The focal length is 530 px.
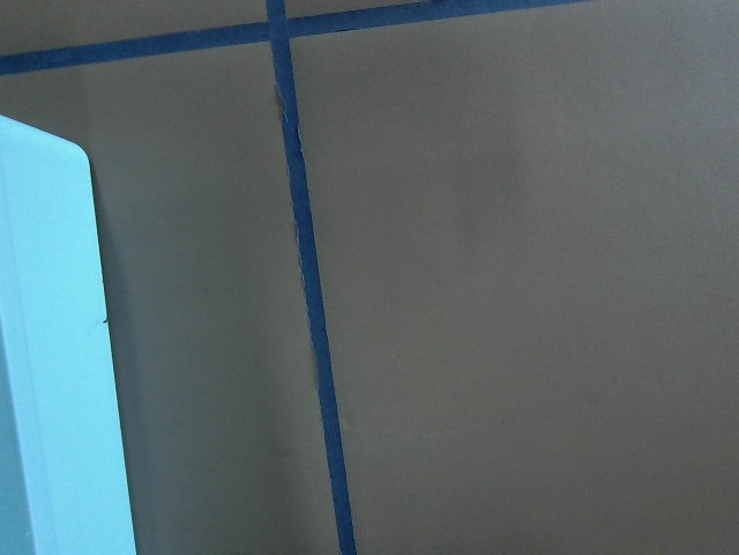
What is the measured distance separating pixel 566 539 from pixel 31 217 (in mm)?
346

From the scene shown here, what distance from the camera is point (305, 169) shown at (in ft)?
0.993

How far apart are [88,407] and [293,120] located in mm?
187

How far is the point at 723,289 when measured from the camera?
0.314 metres

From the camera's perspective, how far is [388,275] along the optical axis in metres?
0.311

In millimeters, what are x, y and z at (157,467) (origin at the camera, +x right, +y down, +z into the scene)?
(-130, 117, 325)

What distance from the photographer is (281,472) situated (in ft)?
1.071

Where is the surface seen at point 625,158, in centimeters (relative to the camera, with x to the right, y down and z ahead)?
(14.5, -6.6, 30.4)

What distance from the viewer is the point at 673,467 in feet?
1.077

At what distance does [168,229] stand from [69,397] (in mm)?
102

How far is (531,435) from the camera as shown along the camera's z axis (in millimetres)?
325

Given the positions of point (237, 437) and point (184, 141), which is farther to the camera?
point (237, 437)

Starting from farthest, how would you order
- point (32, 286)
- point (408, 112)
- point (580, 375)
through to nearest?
point (580, 375) > point (408, 112) > point (32, 286)

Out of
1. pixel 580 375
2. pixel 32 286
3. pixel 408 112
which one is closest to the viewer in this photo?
pixel 32 286

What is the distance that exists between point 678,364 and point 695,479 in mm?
75

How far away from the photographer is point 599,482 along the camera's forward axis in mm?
329

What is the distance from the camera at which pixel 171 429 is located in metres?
0.322

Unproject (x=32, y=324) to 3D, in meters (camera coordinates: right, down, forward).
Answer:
(-0.145, 0.021, 0.229)

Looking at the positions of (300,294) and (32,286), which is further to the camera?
(300,294)

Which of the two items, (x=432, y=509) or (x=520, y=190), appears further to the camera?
(x=432, y=509)

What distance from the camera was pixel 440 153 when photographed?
0.302 meters

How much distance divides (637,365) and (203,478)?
271 millimetres

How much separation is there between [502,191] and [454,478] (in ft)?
0.576
